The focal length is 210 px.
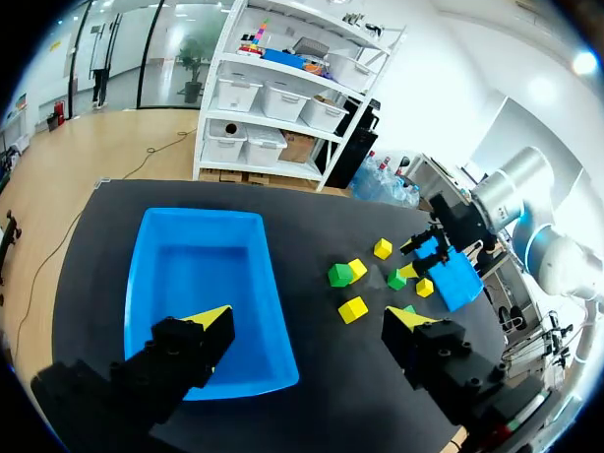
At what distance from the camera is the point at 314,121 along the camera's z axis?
55.92 inches

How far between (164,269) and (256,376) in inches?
7.60

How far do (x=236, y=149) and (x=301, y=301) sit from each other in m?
1.345

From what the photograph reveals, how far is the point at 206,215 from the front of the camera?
0.260 metres

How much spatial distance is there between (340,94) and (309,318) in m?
1.962

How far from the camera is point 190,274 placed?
26.1cm

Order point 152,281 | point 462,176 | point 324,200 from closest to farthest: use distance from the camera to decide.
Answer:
point 152,281 < point 324,200 < point 462,176

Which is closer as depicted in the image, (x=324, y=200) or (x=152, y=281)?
(x=152, y=281)

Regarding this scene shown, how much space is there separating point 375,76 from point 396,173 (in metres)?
1.079

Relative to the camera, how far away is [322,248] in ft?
1.316

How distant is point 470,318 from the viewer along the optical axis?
0.426 m

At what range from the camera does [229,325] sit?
10.5 centimetres

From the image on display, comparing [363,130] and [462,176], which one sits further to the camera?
[462,176]

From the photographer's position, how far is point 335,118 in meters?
1.420

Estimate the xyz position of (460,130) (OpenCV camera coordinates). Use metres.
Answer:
(2.321, -1.450, 2.141)

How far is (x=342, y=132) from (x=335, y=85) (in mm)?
469

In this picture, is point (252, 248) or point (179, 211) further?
point (252, 248)

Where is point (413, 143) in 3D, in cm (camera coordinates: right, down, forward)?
(142.6, -108.7, 223.9)

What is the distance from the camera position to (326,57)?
1.255 m

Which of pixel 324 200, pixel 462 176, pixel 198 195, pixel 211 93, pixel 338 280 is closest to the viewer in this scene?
pixel 338 280

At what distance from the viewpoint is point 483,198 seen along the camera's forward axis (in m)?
0.253

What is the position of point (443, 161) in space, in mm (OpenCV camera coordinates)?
(2164, -1020, 2548)

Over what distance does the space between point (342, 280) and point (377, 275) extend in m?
0.118
